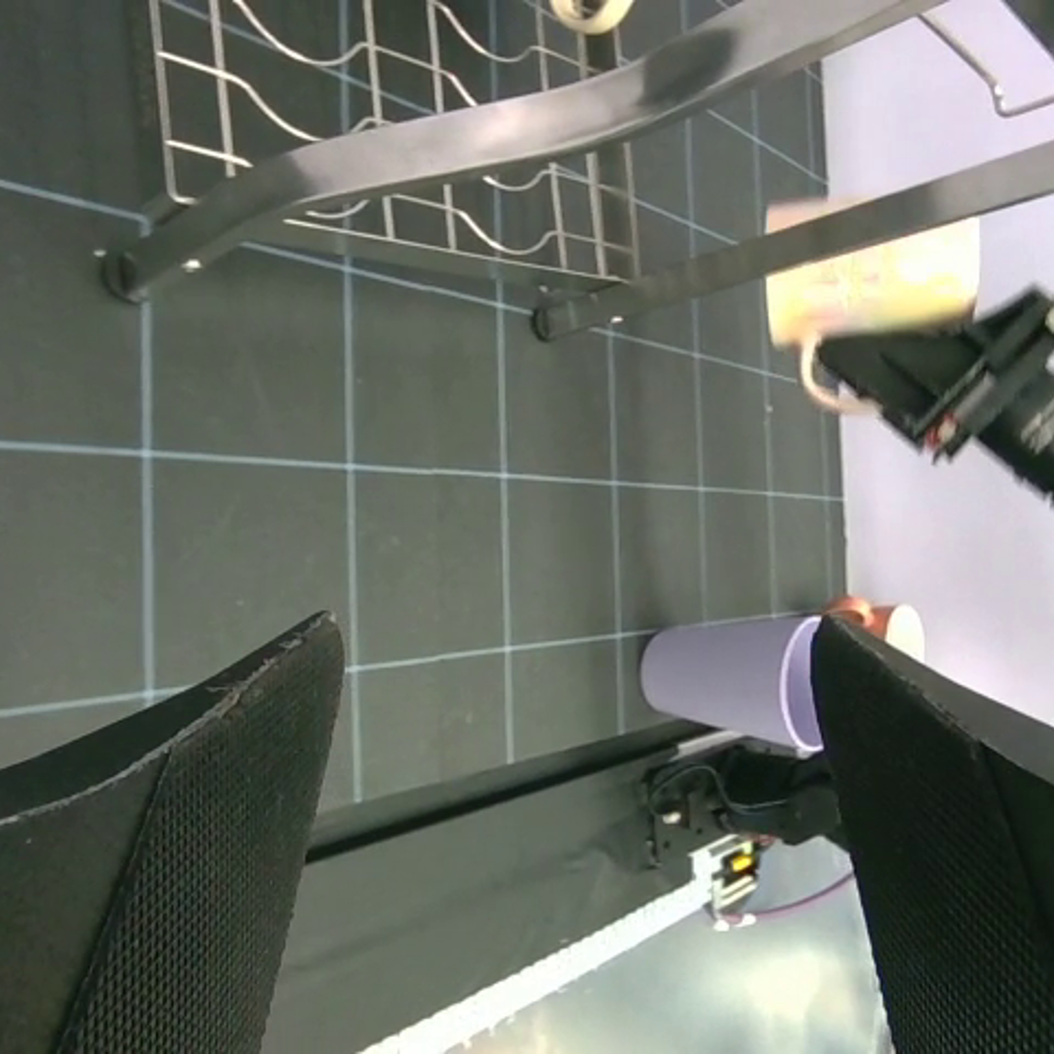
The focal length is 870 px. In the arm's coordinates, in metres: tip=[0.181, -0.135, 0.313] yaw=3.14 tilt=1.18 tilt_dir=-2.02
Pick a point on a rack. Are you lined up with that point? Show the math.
Rack: at (326, 196)
Where the gripper would land if lowered vertically: (57, 629)
Error right in the picture ≈ 0.027 m
Error up in the picture ≈ 0.141 m
Picture right, in the arm's axes = (cos(yaw), sin(yaw)) = (cos(3.14), sin(3.14)) = (-1.000, 0.002)
Picture up, in the arm's axes = (-sin(yaw), cos(yaw)) = (-0.002, -1.000)
Move = error right · picture right + error up · picture up = 0.027 · (-1.000, 0.002) + 0.141 · (-0.002, -1.000) = (-0.027, -0.141) m
Target = tip + move = (0.181, -0.135) + (-0.027, -0.141) = (0.154, -0.276) m
Distance to move = √((-0.027)² + (-0.141)²) = 0.144 m
Lined up (within 0.02 m)? 0.144 ≥ 0.02, so no
